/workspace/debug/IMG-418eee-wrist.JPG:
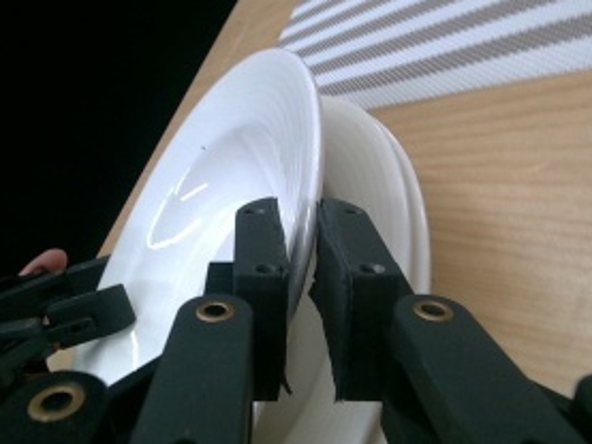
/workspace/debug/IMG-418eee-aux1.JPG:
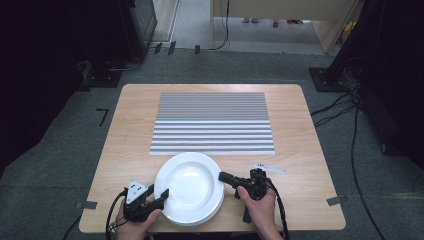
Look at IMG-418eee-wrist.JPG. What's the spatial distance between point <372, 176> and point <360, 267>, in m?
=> 0.070
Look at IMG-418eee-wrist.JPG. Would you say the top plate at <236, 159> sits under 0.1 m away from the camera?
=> No.
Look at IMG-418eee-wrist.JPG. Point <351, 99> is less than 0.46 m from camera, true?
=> Yes.
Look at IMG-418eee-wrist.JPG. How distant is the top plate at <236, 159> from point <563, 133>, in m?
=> 0.138
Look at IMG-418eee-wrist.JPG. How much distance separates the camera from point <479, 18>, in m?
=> 0.216
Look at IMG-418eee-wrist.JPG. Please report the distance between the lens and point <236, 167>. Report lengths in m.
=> 0.232
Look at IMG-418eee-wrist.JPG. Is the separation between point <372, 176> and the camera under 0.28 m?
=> Yes.
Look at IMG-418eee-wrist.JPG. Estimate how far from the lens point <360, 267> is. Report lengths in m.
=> 0.078
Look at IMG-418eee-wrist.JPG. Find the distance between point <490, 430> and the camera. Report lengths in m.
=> 0.051
